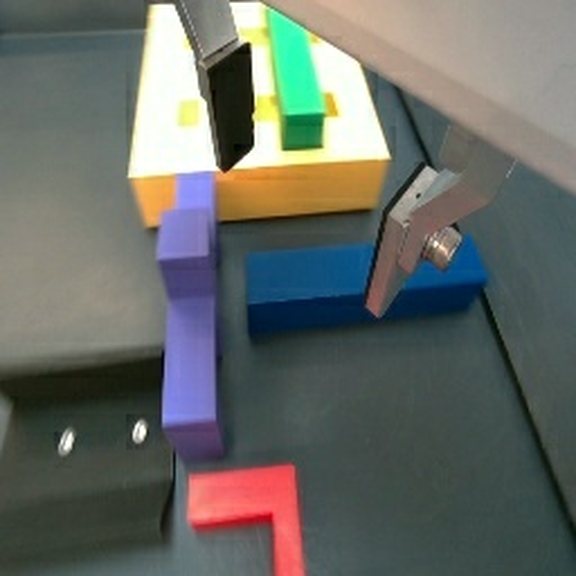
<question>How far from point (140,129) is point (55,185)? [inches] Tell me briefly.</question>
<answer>Close to 4.6 in.</answer>
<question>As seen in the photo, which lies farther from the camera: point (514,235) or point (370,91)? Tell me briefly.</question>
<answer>Probably point (370,91).</answer>
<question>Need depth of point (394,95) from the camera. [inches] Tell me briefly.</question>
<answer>17.9 in.</answer>
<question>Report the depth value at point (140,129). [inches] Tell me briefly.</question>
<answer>Point (140,129) sits about 12.8 in away.</answer>
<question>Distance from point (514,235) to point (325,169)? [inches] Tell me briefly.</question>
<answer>6.8 in</answer>
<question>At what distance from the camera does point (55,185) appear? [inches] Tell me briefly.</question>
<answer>14.3 in or so.</answer>
